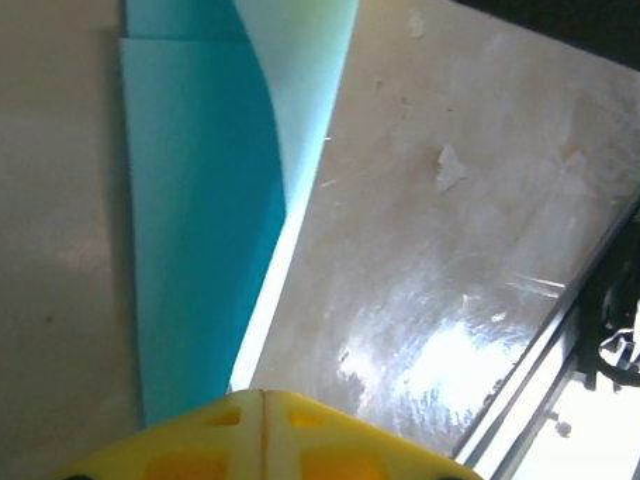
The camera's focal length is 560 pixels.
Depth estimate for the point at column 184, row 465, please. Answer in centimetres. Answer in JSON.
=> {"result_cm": 7.2}
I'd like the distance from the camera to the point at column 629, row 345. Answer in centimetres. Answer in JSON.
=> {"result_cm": 38.3}
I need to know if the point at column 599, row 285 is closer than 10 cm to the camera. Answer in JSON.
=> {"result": false}
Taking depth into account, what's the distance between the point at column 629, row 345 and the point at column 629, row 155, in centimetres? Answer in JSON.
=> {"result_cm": 13.8}
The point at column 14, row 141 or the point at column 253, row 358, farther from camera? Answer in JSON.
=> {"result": "point at column 253, row 358"}
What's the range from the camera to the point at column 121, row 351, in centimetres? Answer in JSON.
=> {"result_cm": 8.6}
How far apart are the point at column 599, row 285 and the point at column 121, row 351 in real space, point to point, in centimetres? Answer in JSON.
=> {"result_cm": 26.9}
